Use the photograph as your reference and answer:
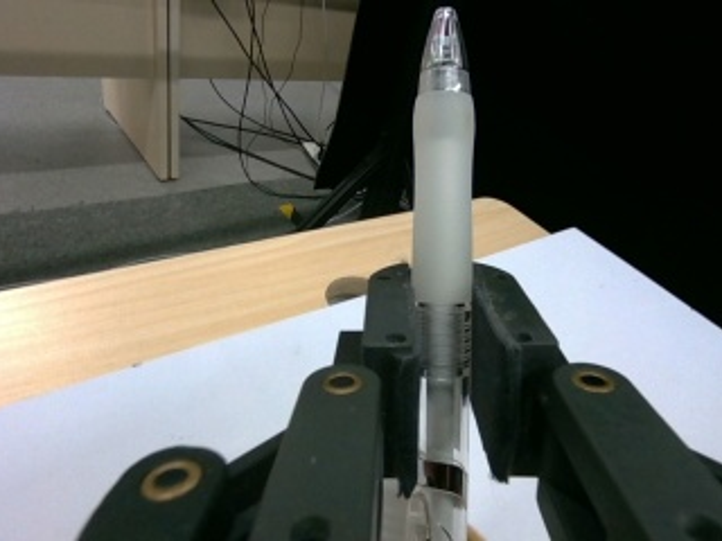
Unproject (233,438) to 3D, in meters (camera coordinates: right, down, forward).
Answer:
(-0.057, 0.076, 0.226)

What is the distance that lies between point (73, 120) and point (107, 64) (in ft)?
2.047

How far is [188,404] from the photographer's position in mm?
235

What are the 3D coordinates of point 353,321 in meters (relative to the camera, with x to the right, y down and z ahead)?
(-0.004, 0.031, 0.301)

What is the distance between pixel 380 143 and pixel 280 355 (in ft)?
3.605

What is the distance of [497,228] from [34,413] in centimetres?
38.6

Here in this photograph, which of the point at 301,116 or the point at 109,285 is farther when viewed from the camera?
the point at 301,116

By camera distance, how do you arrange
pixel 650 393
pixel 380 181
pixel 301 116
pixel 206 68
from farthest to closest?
pixel 301 116 > pixel 206 68 > pixel 380 181 > pixel 650 393

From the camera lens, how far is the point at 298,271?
0.359m

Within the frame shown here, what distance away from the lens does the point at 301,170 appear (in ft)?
6.058

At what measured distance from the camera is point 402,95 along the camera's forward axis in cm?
119.2

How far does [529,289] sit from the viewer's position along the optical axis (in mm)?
368

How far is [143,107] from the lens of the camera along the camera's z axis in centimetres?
162.9

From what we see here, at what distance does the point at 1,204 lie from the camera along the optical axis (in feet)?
4.539

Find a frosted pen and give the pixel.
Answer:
(441, 213)

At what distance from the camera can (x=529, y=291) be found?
0.364 meters

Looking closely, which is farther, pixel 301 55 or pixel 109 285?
pixel 301 55

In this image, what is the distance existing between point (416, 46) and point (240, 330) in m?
1.002
